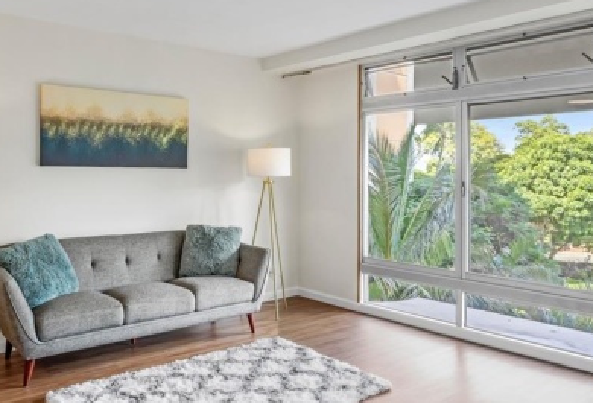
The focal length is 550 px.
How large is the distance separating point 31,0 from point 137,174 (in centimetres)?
170

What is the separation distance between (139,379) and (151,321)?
0.61 m

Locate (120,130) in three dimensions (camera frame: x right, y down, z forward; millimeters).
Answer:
(-1547, -648, 5082)

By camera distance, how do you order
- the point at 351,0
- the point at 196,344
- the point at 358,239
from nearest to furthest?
the point at 351,0, the point at 196,344, the point at 358,239

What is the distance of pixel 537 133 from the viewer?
4228mm

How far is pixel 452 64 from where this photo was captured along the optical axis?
4801 millimetres

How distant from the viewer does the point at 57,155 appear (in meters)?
4.77

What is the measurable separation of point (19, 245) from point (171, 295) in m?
1.14

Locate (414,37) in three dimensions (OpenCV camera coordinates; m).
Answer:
(0.97, -1.34, 4.40)

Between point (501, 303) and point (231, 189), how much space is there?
2.90m

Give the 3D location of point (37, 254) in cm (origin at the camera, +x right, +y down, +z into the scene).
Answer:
(-188, 38, 426)

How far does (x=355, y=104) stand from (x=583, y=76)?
2348 millimetres

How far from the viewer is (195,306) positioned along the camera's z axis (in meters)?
4.60

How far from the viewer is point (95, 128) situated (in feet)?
16.2

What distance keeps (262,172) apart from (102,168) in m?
1.43

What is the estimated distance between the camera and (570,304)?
13.0 ft

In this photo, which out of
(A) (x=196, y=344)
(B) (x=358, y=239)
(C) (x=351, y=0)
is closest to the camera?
(C) (x=351, y=0)

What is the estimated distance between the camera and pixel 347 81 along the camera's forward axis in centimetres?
575

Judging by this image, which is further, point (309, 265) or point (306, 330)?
point (309, 265)

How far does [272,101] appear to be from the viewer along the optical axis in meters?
6.19

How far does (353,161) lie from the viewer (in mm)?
5732

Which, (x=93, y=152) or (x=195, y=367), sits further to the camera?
(x=93, y=152)

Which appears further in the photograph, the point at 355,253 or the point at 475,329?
the point at 355,253
